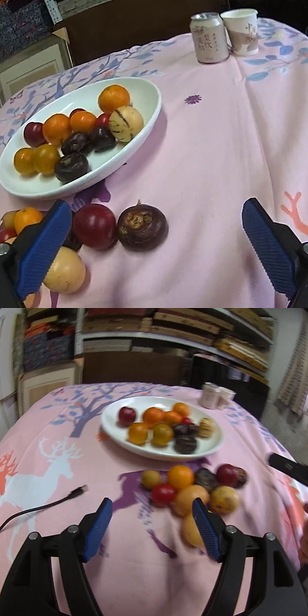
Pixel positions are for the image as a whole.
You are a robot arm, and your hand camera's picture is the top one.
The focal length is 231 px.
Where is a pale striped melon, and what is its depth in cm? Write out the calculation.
Location: (125, 119)
Edges: (113, 135), (137, 111)
Size in the image = sqrt((137 - 113)**2 + (135 - 111)**2) = 34 px
True size ~ 3.9 cm
Distance from the camera = focal length * true size / size in the image = 231 * 3.9 / 34 = 26.5 cm
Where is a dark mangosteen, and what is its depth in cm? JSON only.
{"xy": [143, 225], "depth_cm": 17.2}
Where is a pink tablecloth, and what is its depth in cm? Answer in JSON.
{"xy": [268, 145], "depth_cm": 21.9}
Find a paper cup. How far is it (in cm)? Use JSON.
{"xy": [242, 31], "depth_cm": 37.1}
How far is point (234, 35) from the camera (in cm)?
38.5
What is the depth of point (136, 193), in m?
0.224
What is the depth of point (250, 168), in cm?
20.7
